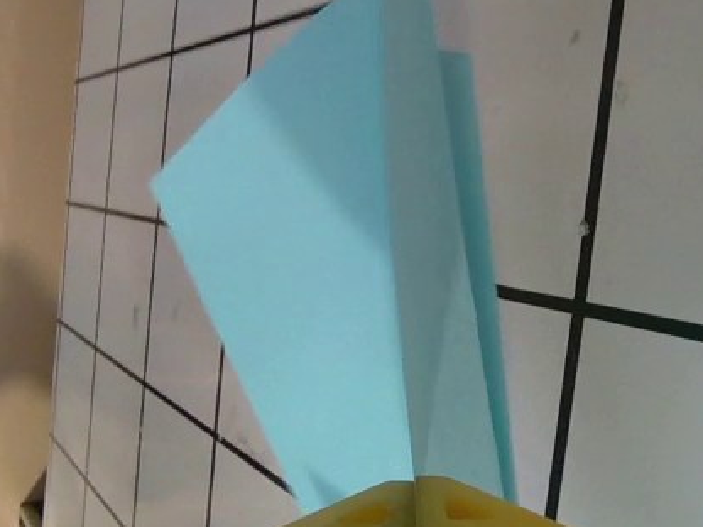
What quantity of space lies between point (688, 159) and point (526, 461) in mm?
92

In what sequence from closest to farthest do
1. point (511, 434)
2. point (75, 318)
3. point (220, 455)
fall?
point (511, 434) < point (220, 455) < point (75, 318)

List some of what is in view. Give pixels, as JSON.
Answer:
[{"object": "plane", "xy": [350, 264]}]

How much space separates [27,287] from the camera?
64.3 cm

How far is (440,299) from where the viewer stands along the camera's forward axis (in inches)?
5.72

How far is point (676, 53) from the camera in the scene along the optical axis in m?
0.153

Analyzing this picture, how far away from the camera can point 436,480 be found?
0.088 meters

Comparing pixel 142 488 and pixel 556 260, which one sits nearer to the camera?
pixel 556 260

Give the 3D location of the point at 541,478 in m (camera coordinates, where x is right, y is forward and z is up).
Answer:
(0.052, 0.179, -0.059)

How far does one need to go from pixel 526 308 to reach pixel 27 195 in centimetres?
57.0

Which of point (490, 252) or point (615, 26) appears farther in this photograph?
point (490, 252)

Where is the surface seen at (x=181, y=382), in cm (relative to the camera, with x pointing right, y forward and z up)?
(-9.3, 37.4, -6.6)

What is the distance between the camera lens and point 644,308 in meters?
0.157

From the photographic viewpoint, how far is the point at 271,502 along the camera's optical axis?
0.294 meters

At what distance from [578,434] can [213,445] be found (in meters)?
0.217

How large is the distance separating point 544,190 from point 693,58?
50 mm

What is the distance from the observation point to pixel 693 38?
0.150 meters

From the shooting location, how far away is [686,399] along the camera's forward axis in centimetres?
14.8
